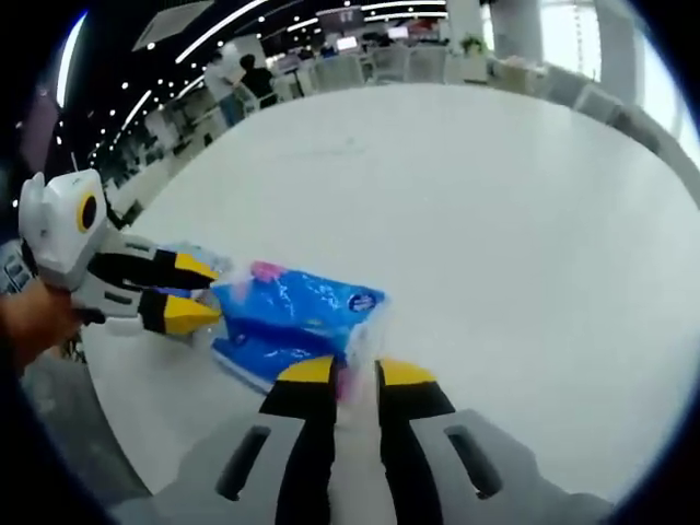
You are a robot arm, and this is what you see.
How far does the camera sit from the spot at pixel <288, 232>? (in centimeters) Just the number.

25.3

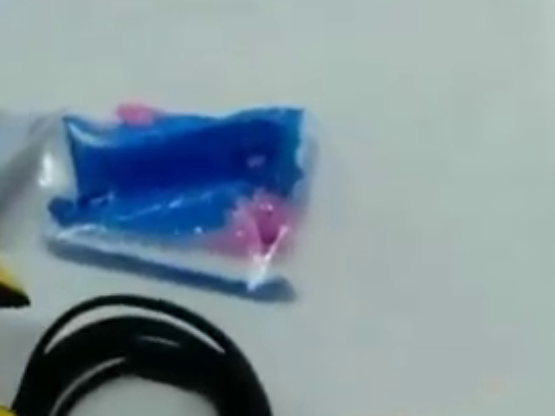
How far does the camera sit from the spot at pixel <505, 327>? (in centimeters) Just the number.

15.1

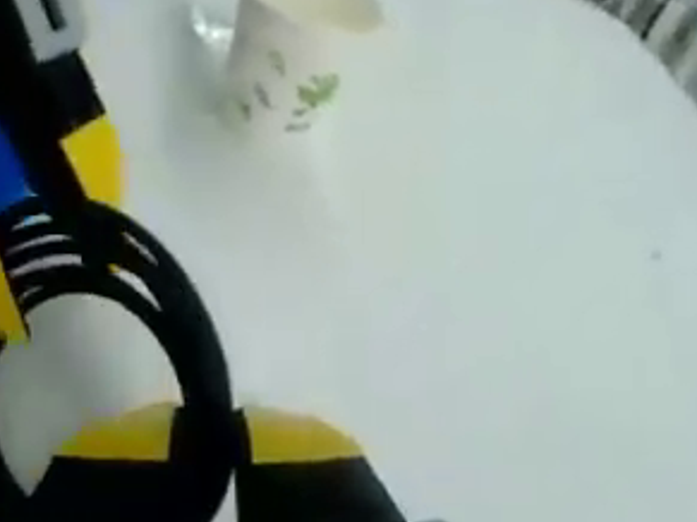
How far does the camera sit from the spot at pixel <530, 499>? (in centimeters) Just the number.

20.9

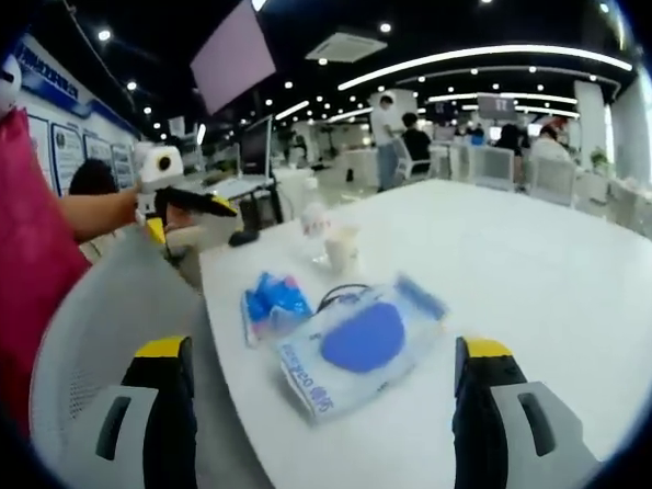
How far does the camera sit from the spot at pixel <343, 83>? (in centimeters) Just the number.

454.1

